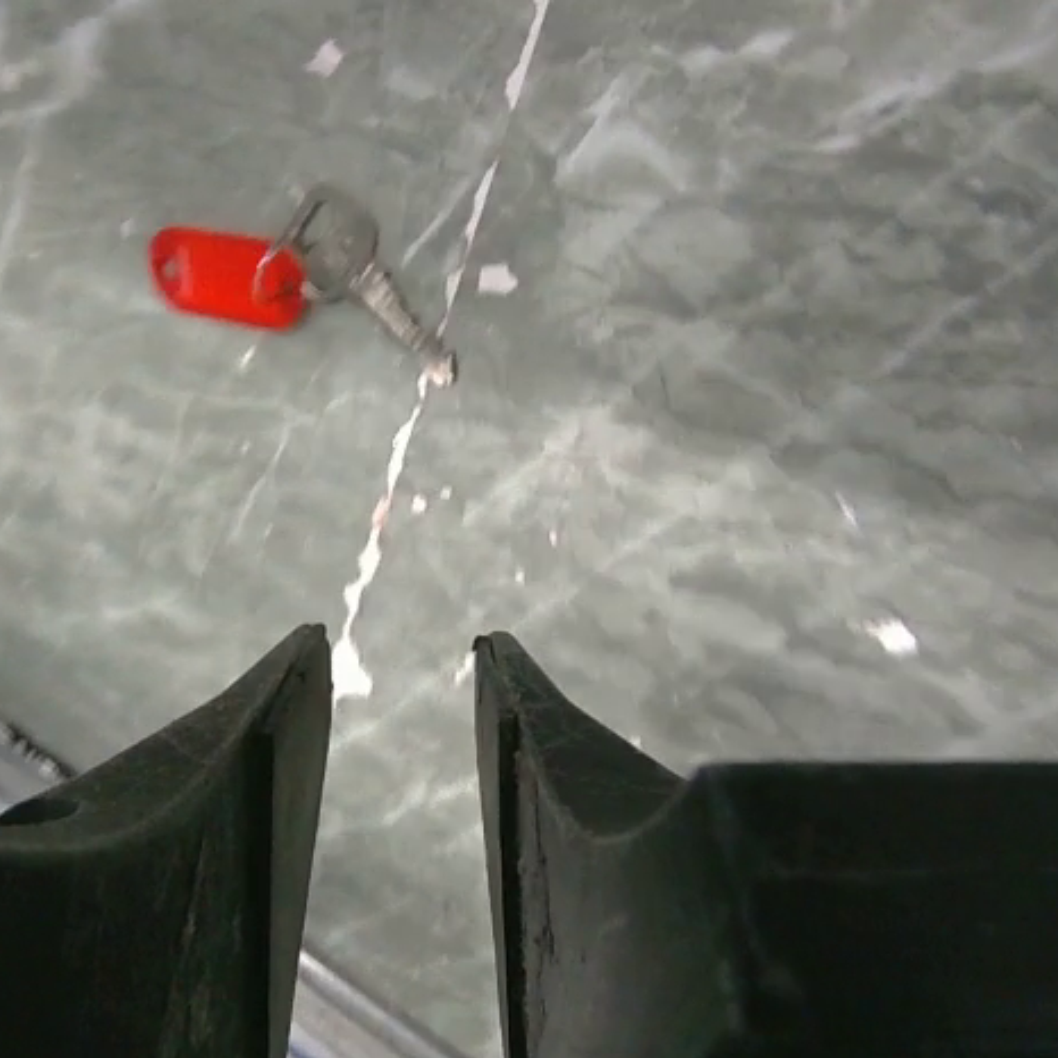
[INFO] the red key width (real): 0.8 in
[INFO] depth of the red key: 8.7 in
